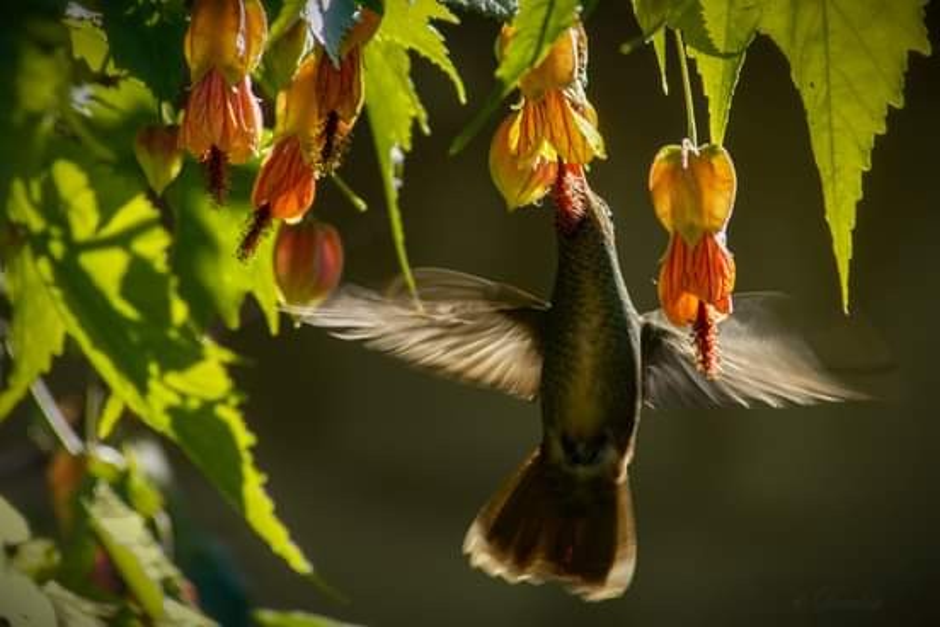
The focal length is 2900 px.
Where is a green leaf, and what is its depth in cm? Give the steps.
Pixel: (143, 331)
Opposite edges: (48, 174), (303, 573)
Size in the image = sqrt((303 - 48)^2 + (573 - 174)^2) = 474 px
True size: about 9.1 cm
Distance from the camera = focal length * true size / size in the image = 2900 * 9.1 / 474 = 55.7 cm
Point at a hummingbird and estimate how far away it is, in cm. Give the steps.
Pixel: (576, 387)
Opposite edges: (290, 310), (857, 397)
Size in the image = sqrt((857 - 290)^2 + (397 - 310)^2) = 574 px
True size: about 12.9 cm
Distance from the camera = focal length * true size / size in the image = 2900 * 12.9 / 574 = 65.2 cm
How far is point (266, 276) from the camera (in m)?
0.58
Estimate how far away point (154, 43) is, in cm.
48.3
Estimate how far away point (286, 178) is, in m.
0.51
